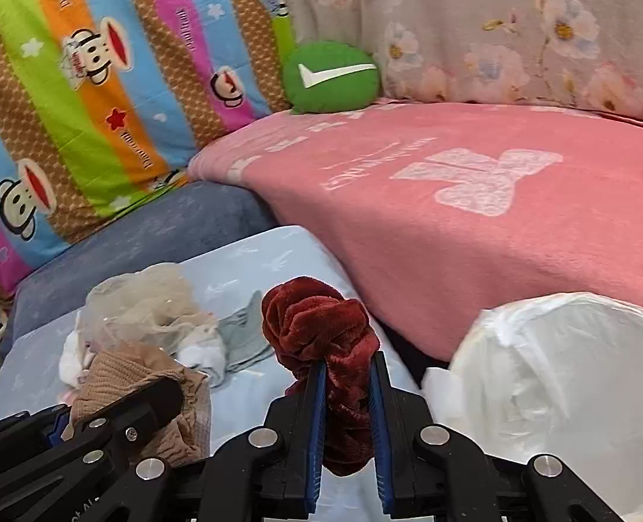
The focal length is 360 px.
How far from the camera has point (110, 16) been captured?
74.4cm

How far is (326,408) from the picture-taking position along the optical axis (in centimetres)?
9.9

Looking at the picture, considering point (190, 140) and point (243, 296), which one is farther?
point (190, 140)

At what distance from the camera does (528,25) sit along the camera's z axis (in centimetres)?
68.2

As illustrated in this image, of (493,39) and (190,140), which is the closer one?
(493,39)

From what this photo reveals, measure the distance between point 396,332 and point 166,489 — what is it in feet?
1.86

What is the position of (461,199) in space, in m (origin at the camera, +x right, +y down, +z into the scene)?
(0.185, -0.084, 0.459)

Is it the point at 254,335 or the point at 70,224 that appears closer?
the point at 254,335

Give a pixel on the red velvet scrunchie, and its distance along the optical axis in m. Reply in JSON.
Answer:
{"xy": [320, 330], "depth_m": 0.111}

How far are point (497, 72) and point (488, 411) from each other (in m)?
0.92

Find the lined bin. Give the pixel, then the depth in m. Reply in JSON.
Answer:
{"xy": [583, 385], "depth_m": 0.327}

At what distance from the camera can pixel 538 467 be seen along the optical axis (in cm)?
5.9

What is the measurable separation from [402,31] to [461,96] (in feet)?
0.93

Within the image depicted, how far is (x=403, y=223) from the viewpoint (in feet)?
1.60

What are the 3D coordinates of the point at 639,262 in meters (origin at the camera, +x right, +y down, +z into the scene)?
(0.328, -0.004, 0.275)

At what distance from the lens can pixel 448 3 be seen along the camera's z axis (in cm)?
80.9

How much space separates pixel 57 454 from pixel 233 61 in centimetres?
126.9

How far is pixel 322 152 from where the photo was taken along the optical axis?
798 millimetres

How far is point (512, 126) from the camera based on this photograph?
27.15 inches
